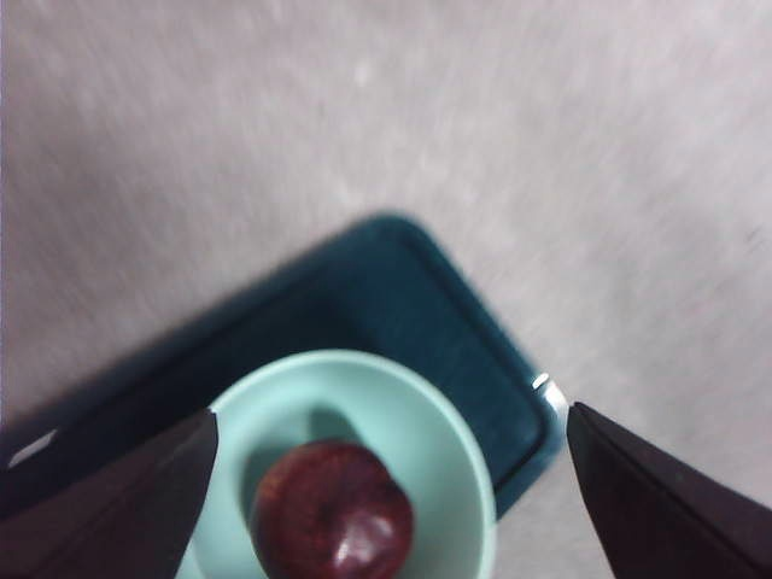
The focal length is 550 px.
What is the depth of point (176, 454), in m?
0.10
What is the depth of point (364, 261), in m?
0.30
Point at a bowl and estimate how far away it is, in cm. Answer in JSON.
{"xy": [458, 448], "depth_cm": 23.2}
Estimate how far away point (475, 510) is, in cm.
22.7
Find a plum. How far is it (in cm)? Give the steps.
Position in the image: (332, 510)
Opposite edges: (256, 509), (411, 509)
Size in the image = 411 - 256 = 155 px
Actual size ≈ 5.9 cm
Distance = focal length * actual size / size in the image = 550 * 5.9 / 155 = 20.9 cm
